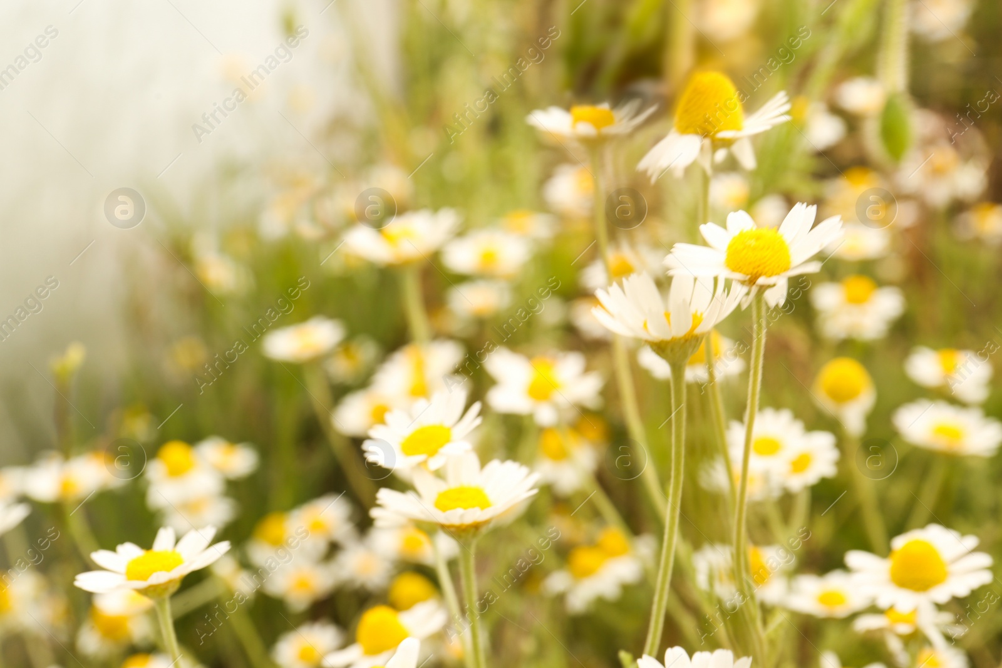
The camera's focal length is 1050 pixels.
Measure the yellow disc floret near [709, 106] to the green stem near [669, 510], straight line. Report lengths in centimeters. 5.6 centimeters
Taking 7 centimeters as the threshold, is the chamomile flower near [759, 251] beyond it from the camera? yes
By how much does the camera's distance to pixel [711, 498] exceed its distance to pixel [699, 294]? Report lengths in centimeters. 2.3 centimeters
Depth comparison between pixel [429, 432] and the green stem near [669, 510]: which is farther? pixel [429, 432]
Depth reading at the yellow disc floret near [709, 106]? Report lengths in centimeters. 14.6 centimeters
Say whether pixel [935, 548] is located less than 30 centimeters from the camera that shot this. yes
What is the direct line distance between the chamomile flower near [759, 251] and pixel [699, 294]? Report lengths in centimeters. 1.2 centimeters
